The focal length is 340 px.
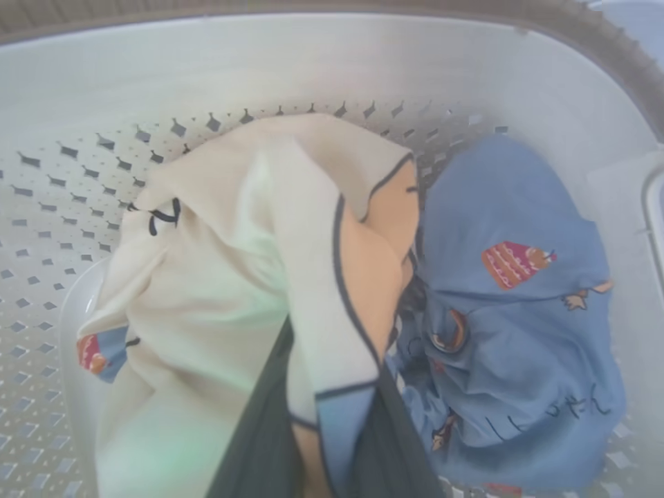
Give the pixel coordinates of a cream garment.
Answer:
(218, 277)

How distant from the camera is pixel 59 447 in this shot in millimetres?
150

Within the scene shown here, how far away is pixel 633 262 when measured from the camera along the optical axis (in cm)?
13.5

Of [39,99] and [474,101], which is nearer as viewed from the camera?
[39,99]

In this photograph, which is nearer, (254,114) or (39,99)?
(39,99)

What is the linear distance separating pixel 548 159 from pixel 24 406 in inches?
10.11

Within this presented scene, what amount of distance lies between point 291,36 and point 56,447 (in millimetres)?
200

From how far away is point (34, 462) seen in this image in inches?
5.42

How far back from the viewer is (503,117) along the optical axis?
0.152 metres

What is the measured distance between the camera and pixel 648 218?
0.130m

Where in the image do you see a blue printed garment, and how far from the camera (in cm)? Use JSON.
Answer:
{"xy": [516, 346], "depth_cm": 13.4}

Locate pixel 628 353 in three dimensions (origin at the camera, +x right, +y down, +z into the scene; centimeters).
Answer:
(12.8, 4.5, 14.0)

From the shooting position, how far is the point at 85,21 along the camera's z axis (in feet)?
0.311

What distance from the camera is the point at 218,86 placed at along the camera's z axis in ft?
0.405

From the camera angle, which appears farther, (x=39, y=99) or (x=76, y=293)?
(x=76, y=293)

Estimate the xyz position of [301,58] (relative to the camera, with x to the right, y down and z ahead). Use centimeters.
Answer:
(-1.1, -6.7, 12.3)

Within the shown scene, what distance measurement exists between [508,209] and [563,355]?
6.4 centimetres

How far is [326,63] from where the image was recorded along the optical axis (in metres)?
0.127

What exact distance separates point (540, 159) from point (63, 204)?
20.8 centimetres
